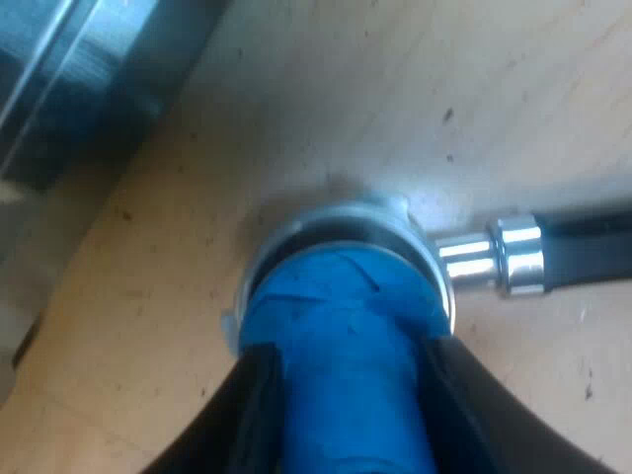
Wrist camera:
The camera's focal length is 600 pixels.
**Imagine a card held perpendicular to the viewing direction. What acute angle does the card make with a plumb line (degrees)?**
85

